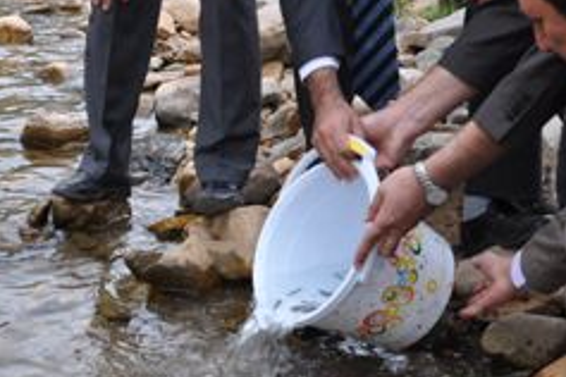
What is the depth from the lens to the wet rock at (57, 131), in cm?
463.7
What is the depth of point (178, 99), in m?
4.801
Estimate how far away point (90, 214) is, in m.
3.899
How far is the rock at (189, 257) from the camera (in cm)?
341.6
